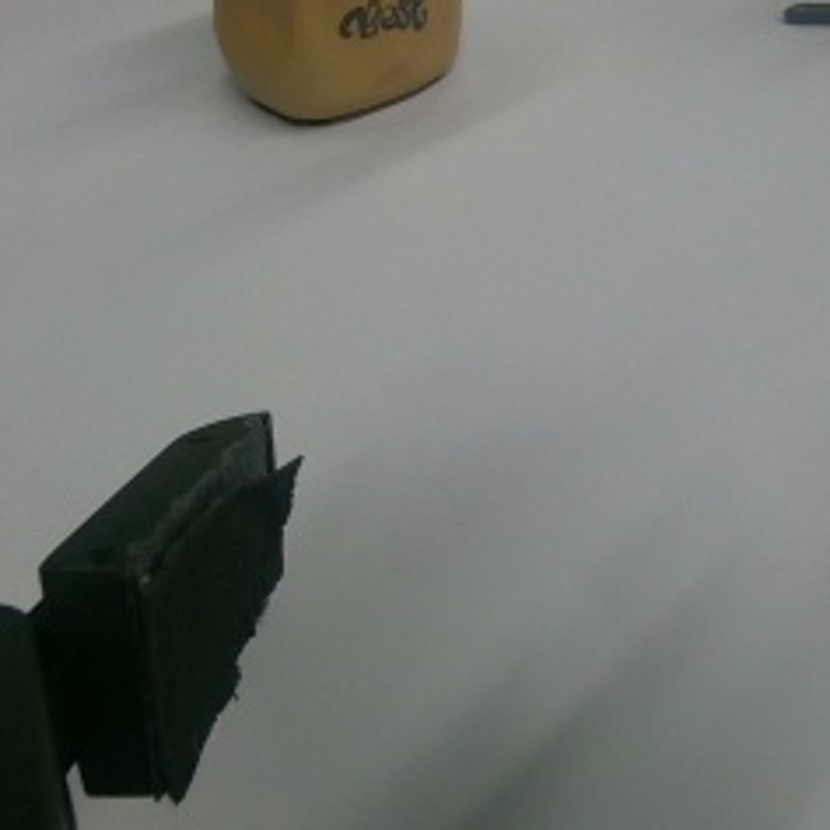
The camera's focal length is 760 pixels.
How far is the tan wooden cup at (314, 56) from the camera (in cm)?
25.9
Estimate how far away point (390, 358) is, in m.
0.198
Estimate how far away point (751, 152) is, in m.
0.260
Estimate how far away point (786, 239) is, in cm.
23.2
